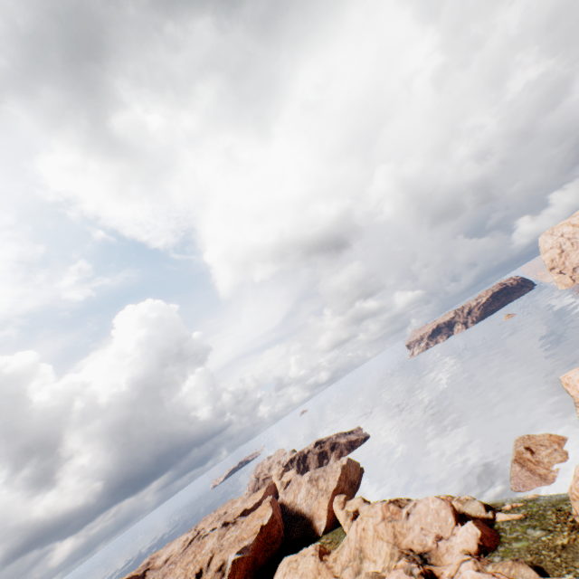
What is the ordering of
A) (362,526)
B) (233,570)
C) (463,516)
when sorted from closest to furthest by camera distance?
1. (463,516)
2. (362,526)
3. (233,570)

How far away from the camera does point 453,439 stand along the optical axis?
7369 centimetres

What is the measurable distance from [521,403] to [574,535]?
46363 millimetres

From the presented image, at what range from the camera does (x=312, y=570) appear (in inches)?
1759

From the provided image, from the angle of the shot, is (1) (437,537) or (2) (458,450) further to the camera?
(2) (458,450)

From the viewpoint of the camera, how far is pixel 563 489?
136ft

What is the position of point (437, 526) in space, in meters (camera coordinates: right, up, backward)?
(20.39, -32.74, -39.91)

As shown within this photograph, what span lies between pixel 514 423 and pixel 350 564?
4731 centimetres

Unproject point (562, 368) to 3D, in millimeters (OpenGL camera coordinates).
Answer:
(69015, -20029, -73250)

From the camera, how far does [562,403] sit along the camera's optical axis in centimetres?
6028

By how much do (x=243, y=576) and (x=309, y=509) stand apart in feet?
82.8

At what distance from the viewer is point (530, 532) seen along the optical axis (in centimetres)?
3434

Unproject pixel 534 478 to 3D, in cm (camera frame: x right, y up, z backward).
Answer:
(3854, -2971, -4559)

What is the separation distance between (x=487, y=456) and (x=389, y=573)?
37.7 meters

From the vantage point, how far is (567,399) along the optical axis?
2373 inches

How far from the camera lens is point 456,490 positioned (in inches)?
2169

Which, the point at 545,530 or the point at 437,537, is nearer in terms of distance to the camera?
the point at 545,530

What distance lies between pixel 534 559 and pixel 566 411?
4020cm

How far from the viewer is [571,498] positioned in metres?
32.8

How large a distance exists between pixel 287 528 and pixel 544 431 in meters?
63.3

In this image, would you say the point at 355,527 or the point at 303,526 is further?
the point at 303,526

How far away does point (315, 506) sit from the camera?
7362 cm

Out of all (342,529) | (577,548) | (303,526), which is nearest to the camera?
(577,548)
